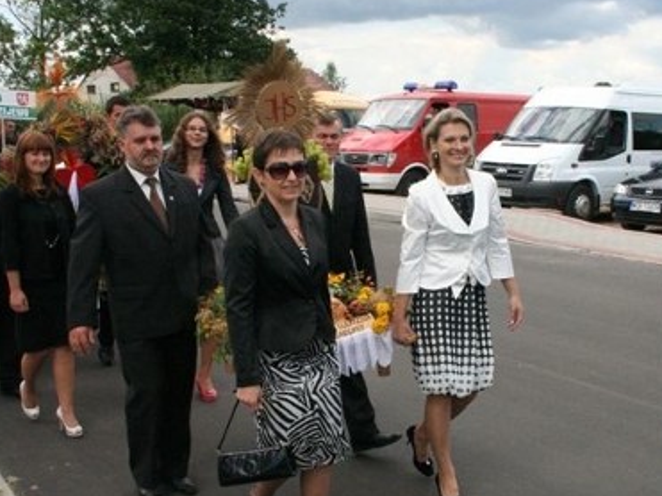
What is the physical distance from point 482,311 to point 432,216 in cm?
53

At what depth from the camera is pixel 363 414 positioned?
5.24 metres

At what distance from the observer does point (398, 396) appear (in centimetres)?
641

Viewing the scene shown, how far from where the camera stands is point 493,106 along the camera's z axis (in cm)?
2197

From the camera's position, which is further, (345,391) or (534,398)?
(534,398)

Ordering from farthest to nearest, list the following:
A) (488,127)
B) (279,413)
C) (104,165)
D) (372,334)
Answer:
1. (488,127)
2. (104,165)
3. (372,334)
4. (279,413)

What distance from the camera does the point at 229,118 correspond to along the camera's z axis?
18.2ft

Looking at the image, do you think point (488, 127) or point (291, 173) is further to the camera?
point (488, 127)

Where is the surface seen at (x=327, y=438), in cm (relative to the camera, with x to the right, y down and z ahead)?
(-1, 79, 379)

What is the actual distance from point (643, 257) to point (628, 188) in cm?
337

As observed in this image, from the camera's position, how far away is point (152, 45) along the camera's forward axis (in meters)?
50.2

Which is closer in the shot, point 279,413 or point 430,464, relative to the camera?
point 279,413

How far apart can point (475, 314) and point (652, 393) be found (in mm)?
2618

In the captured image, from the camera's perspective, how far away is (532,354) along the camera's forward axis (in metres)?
7.49

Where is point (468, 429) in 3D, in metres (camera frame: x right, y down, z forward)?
(0.86, 1.14, 5.68)

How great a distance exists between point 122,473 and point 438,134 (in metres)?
2.59

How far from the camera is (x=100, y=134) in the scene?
7.20 m

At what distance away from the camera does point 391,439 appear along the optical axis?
5.35 metres

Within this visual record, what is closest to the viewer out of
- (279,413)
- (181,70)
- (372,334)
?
(279,413)

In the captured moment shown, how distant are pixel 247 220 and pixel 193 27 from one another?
1940 inches

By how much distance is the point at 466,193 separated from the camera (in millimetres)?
4404

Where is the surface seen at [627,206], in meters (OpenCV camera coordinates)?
(4.95, -0.71, 15.11)

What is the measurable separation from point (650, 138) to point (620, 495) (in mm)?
14505
